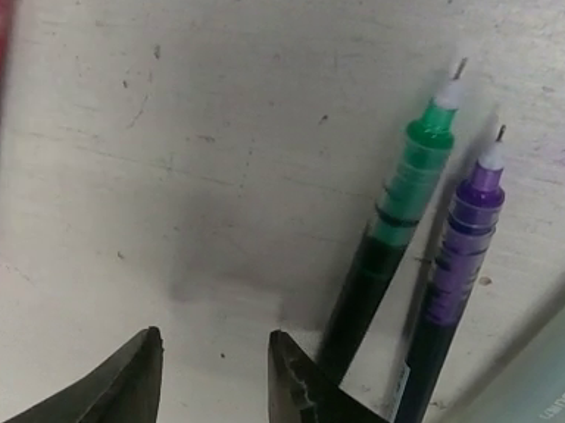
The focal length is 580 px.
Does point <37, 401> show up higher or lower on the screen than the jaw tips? lower
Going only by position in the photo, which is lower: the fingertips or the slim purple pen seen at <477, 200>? the fingertips
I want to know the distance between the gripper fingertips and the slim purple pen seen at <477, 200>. around 2.9 in
